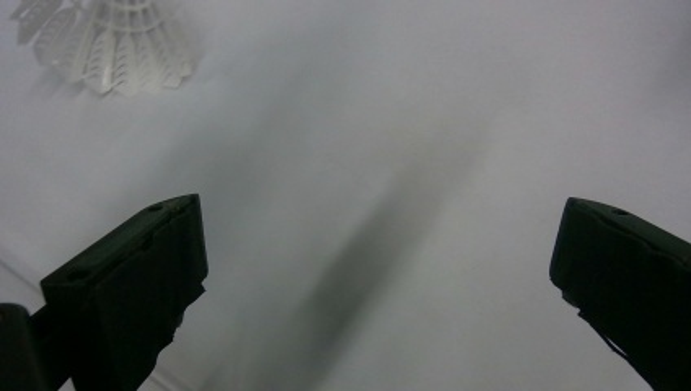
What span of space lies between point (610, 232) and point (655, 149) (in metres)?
0.159

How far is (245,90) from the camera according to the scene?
7.11 inches

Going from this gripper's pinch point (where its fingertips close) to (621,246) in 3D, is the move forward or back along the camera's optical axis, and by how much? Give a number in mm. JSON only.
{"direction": "back", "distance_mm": 44}

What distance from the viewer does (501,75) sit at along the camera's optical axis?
0.185 m

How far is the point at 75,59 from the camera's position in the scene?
0.179 meters

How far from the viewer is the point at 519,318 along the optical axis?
0.173 m

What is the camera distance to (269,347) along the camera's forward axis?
16.8cm

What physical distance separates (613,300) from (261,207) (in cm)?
14.2

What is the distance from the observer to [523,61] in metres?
0.186

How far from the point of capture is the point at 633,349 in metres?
0.069

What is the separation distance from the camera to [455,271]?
0.573ft

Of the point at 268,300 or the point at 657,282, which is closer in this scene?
the point at 657,282

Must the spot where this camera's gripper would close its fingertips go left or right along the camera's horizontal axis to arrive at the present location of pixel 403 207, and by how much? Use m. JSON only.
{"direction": "right", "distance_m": 0.019}

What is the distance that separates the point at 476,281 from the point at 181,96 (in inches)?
6.88

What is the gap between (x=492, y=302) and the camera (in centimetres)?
17.4

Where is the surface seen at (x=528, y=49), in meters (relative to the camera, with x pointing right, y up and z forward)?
(0.097, 0.078, 0.187)

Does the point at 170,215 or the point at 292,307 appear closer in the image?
the point at 170,215

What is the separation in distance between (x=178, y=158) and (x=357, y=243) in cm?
9.9

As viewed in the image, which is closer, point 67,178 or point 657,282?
point 657,282

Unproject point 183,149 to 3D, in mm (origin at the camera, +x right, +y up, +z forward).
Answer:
(-81, 23, 177)

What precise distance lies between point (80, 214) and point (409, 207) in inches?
6.38

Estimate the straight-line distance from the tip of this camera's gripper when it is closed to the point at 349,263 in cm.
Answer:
6.6

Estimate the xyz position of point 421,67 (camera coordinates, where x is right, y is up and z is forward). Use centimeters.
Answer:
(3.9, 6.7, 18.4)

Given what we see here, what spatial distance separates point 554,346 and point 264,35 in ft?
0.704

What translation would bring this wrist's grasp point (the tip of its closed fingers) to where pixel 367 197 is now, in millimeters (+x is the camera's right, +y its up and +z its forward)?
(1, 6, 63)
